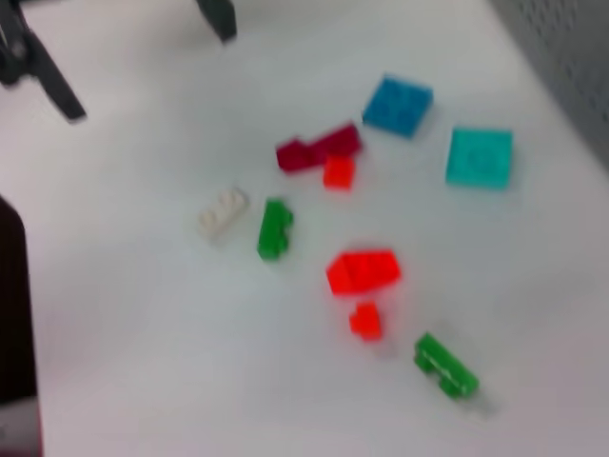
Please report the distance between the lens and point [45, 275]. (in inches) 13.4 in
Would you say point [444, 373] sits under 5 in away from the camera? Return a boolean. false
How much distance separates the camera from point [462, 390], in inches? 10.2 in
